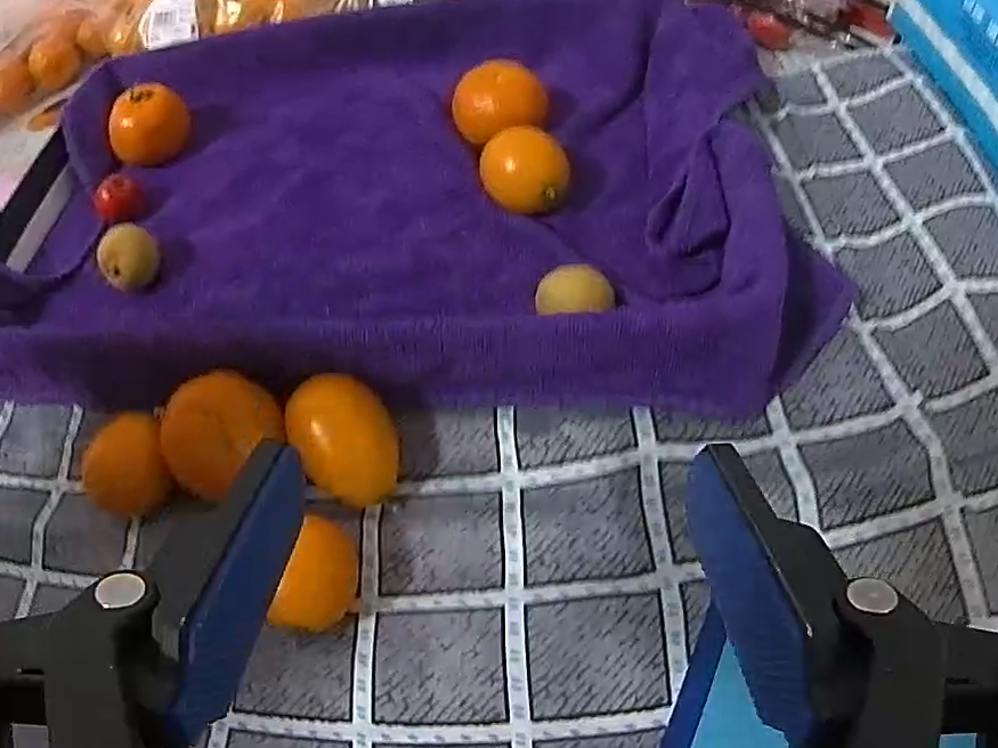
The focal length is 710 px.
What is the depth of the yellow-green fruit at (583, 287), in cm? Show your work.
Real size ≈ 2.4 cm
Opposite edges: (536, 291), (611, 286)
Size in the image = √((611 - 536)² + (291 - 286)²) = 75 px
Depth = focal length · real size / size in the image = 710 · 2.4 / 75 = 22.7 cm
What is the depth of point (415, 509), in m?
0.202
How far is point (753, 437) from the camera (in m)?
0.197
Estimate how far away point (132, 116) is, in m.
0.308
